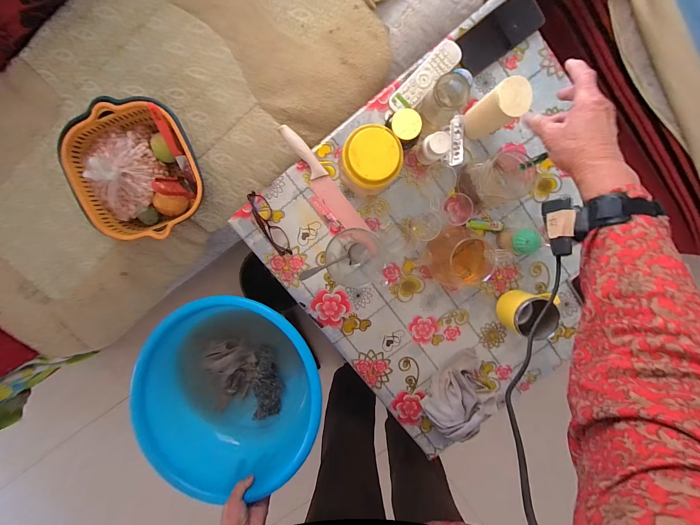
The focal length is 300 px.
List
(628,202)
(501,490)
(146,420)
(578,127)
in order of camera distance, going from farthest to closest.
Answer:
1. (501,490)
2. (146,420)
3. (578,127)
4. (628,202)

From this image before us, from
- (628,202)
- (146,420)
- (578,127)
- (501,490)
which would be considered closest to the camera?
(628,202)

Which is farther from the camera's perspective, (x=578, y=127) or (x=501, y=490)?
(x=501, y=490)

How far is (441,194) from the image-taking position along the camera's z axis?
0.59 m

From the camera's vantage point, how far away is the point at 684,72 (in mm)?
707

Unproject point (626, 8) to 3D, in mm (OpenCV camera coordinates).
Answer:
(654, -600, 711)

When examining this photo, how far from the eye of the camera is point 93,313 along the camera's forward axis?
2.402 ft

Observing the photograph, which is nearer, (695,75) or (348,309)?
(348,309)

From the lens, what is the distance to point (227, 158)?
655 mm

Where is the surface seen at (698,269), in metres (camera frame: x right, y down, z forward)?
(1.613, 0.033, 1.392)

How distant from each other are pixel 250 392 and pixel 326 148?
0.56 metres

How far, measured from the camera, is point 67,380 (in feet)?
3.54

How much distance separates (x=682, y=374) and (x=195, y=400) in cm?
76.4

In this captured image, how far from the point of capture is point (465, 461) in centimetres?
121.8

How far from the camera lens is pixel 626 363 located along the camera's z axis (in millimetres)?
261

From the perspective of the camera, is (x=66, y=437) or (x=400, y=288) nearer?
(x=400, y=288)

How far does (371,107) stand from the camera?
22.91 inches

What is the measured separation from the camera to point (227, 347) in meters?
0.68

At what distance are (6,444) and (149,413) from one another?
2.894ft

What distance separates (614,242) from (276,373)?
2.103 ft

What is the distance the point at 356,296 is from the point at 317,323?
0.331ft

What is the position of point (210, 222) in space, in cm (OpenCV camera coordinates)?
(-32.9, -9.3, 70.7)

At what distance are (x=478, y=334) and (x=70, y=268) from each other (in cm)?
90.5
